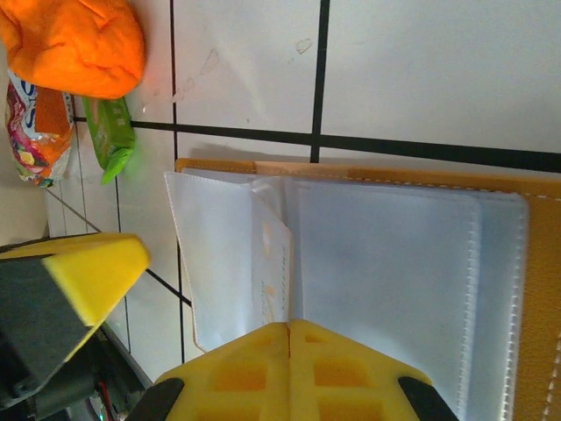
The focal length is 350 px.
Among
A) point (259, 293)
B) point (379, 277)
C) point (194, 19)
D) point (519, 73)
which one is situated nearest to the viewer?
point (519, 73)

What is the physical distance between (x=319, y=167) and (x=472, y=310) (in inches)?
2.40

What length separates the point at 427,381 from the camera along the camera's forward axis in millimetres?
62

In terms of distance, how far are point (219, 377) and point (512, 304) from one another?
0.065 metres

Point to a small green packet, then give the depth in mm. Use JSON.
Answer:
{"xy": [114, 135], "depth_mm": 214}

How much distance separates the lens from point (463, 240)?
8.1 cm

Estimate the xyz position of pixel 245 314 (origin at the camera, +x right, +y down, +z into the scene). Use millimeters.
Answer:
(-14, 41, 143)

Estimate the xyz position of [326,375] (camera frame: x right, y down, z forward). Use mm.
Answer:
(10, 33, 71)

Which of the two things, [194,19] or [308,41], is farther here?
[194,19]

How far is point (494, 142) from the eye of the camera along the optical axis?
0.254 ft

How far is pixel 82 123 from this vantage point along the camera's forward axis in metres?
0.307

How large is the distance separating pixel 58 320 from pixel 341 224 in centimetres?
12.5

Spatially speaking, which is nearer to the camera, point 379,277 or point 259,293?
point 379,277

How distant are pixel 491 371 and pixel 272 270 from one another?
0.233ft

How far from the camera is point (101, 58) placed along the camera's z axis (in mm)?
168

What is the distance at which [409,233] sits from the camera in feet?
0.296

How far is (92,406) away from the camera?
39.1 cm

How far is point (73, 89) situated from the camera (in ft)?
0.582
